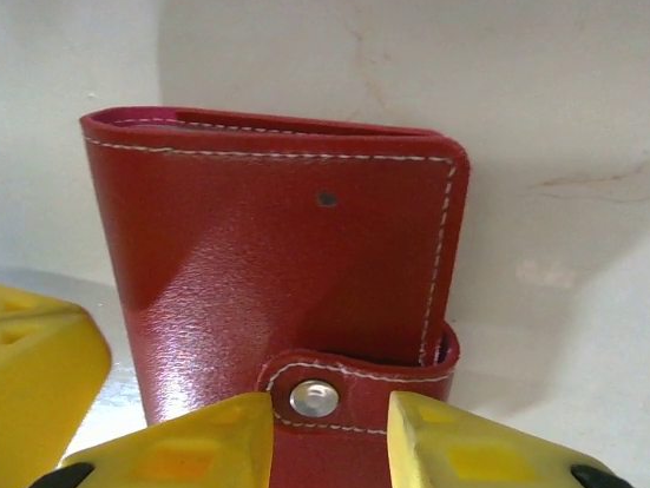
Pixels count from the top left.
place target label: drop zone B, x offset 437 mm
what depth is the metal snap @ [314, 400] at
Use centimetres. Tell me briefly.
The depth is 9.4 cm.
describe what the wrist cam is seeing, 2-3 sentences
A red leather-look wallet or card holder with pale stitching and a snap strap lies on a whitish, faintly veined surface. Two yellow gripper fingers reach in from the bottom edge. Another yellow object is partly visible at the left.
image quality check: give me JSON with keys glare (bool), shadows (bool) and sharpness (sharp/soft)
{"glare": true, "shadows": true, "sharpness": "soft"}
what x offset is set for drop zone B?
437 mm
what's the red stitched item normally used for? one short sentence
It's normally used to carry things like cards or cash.
